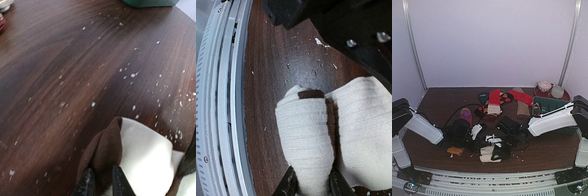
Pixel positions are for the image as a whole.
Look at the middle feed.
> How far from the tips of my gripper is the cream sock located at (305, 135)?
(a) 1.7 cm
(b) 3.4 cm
(b)
